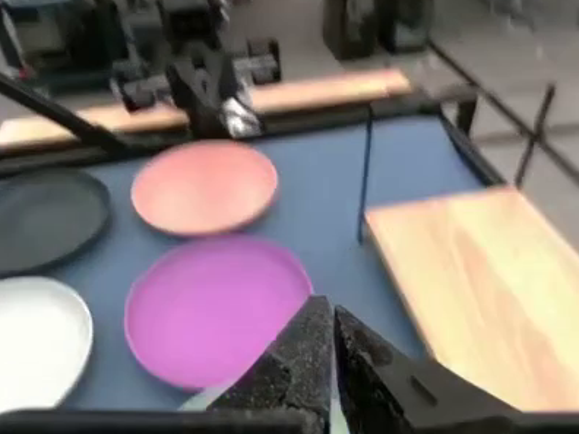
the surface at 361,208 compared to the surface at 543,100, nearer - The surface at 361,208
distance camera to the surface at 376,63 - 284.1 cm
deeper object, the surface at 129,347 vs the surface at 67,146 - The surface at 67,146
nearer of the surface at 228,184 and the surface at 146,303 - The surface at 146,303
